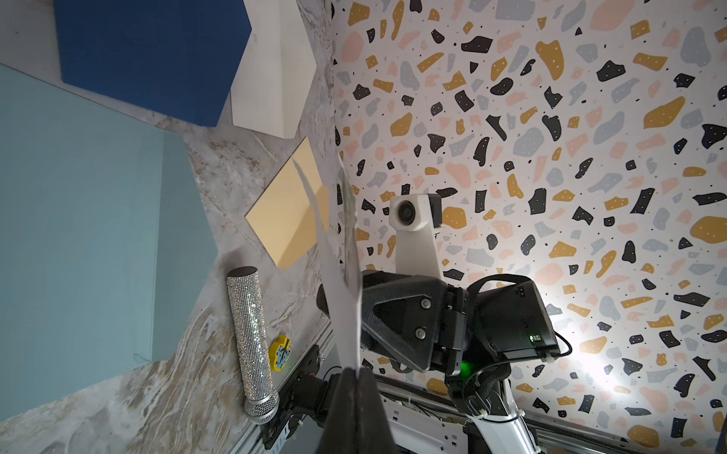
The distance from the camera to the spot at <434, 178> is 0.64 m.
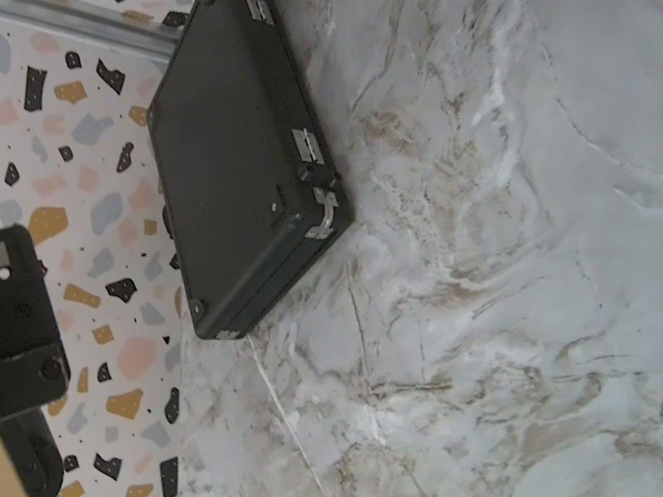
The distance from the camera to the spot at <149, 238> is 0.81 m.
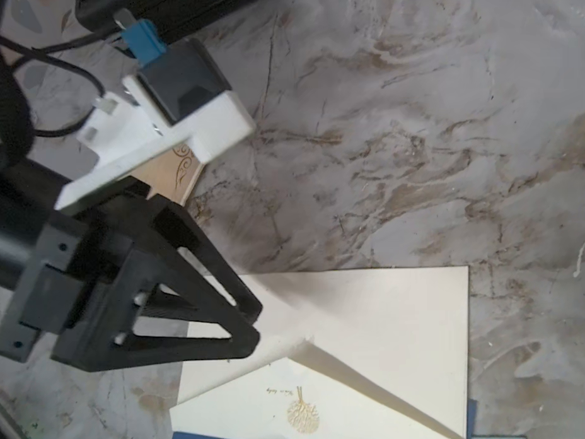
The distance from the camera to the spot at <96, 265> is 0.21 m.
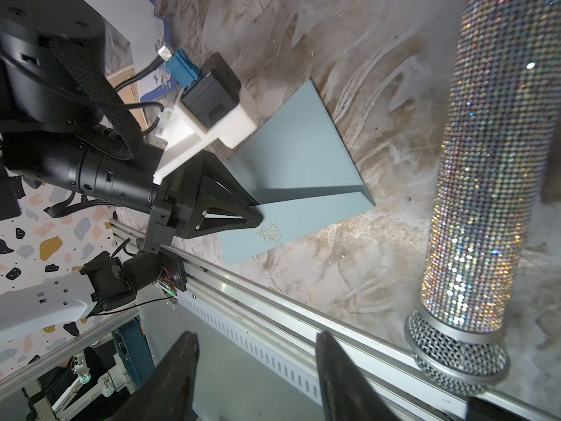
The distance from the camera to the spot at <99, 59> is 0.13 m.
